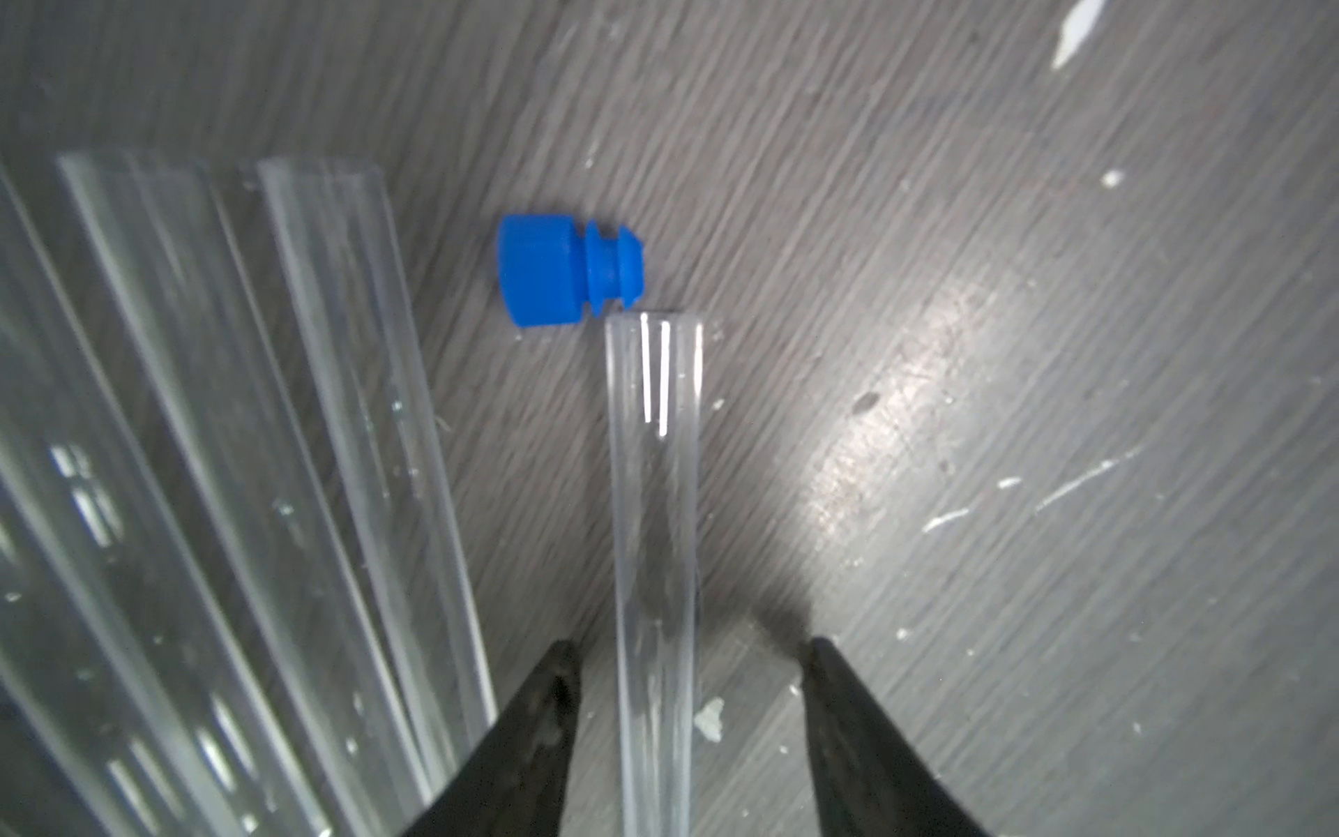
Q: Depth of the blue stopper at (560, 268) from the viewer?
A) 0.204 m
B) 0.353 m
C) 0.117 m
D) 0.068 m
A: D
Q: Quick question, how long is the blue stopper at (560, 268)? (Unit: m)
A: 0.021 m
